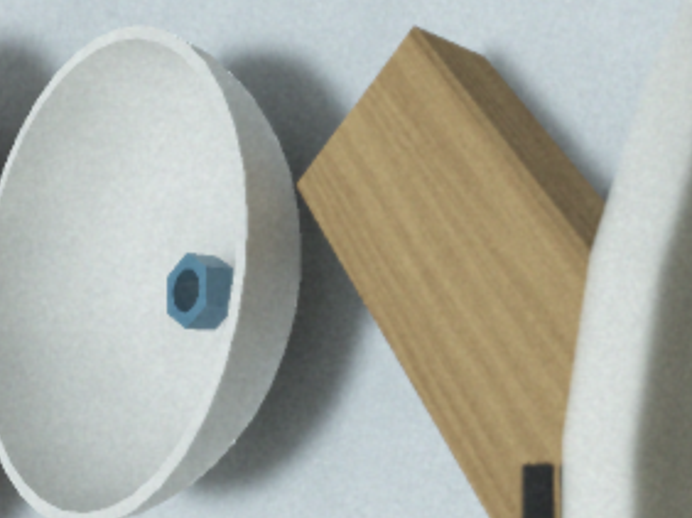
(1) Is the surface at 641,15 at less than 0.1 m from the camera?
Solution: no
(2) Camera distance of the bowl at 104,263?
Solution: 0.267 m
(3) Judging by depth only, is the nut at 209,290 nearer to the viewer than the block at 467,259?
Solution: no
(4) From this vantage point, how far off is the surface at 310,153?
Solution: 0.224 m
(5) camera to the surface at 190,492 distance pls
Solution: 0.243 m
